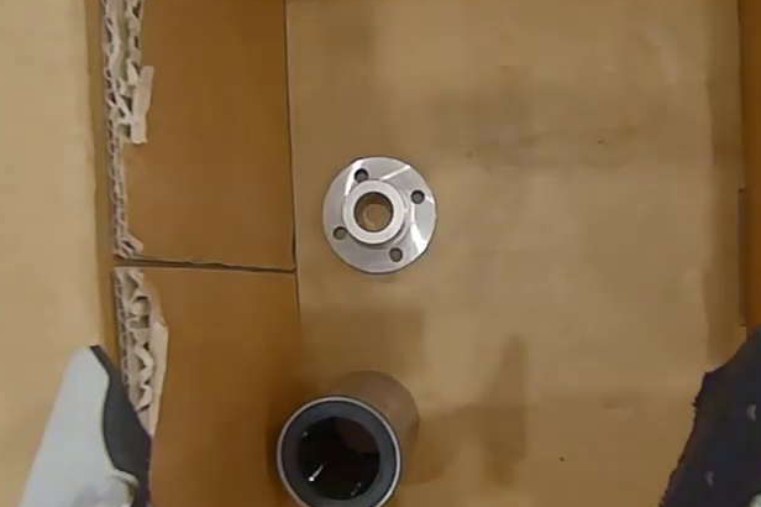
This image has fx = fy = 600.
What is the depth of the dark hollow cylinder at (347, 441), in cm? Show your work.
True span ≈ 4.9 cm
Opposite edges: (309, 402), (396, 490)
Apparent span = √((396 − 309)² + (490 − 402)²) = 124 px
Depth = focal length × true span / apparent span = 600 × 4.9 / 124 = 23.7 cm
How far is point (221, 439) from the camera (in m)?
0.207
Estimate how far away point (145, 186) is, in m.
0.164
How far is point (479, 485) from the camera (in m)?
0.299
